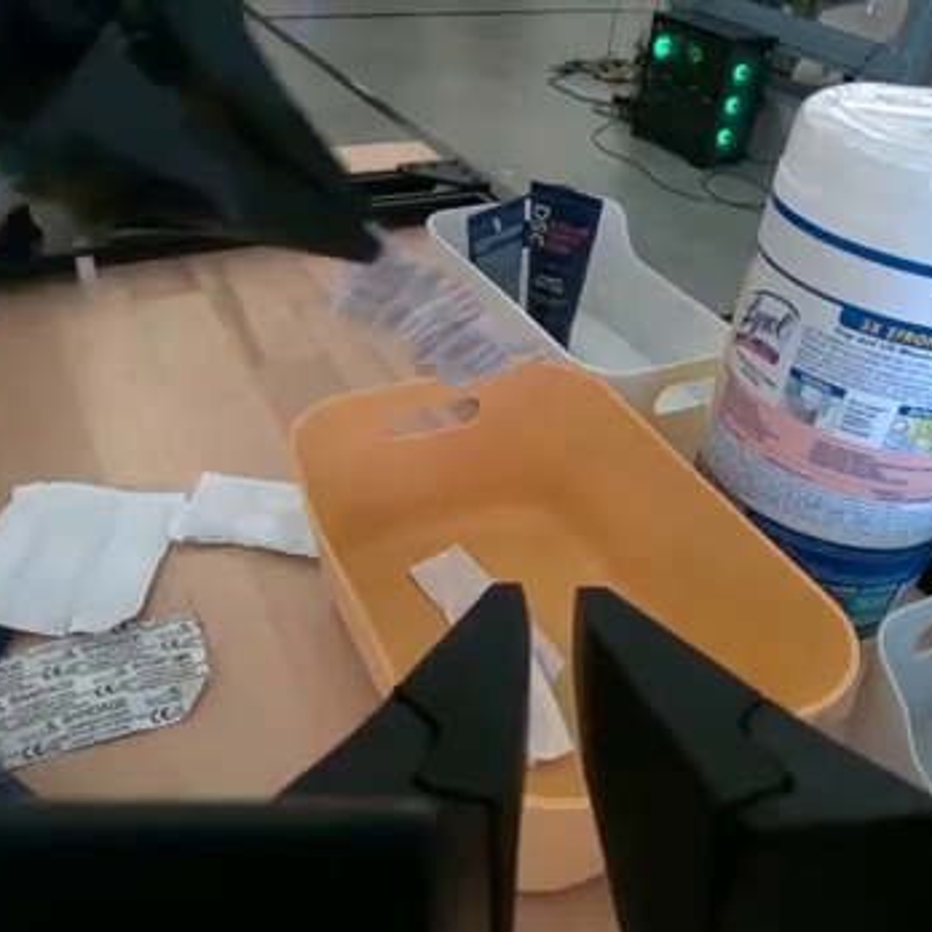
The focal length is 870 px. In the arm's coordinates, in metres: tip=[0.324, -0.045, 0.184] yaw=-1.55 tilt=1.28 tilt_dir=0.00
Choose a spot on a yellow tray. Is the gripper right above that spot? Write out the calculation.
Yellow tray: pixel (547, 483)
Going straight down, the gripper lands: below the image
Gap right in the image ≈ 0.033 m
Gap up in the image ≈ 0.254 m
Image right, in the arm's axes = (cos(yaw), sin(yaw)) = (cos(-1.55), sin(-1.55)) = (0.021, -1.000)
Image up, in the arm's axes = (-sin(yaw), cos(yaw)) = (1.000, 0.021)
Move = gap right × image right + gap up × image up = 0.033 × (0.021, -1.000) + 0.254 × (1.000, 0.021) = (0.255, -0.028) m
Goal = tip + move = (0.324, -0.045) + (0.255, -0.028) = (0.579, -0.073) m
Distance to move = √(0.255² + (-0.028)²) = 0.257 m
Lined up (within 0.02 m)? 0.257 ≥ 0.02, so no
